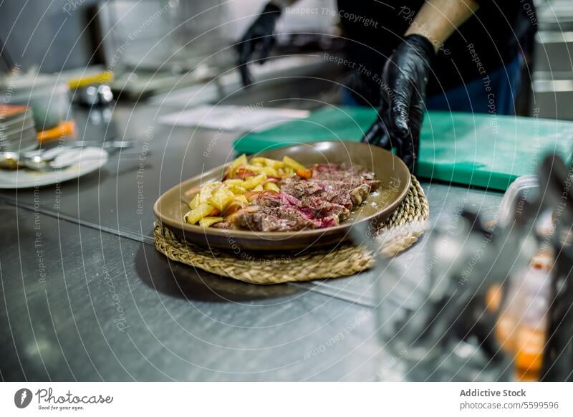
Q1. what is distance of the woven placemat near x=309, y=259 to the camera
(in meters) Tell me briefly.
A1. The z-distance from the camera to the woven placemat near x=309, y=259 is 0.71 metres.

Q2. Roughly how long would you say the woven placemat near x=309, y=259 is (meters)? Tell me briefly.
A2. The longest side of the woven placemat near x=309, y=259 is approximately 0.28 metres.

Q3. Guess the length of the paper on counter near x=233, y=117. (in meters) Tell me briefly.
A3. The real-world length of the paper on counter near x=233, y=117 comes to approximately 0.31 metres.

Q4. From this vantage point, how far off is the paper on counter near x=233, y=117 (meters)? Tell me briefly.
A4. The paper on counter near x=233, y=117 has a depth from the camera of 1.38 metres.

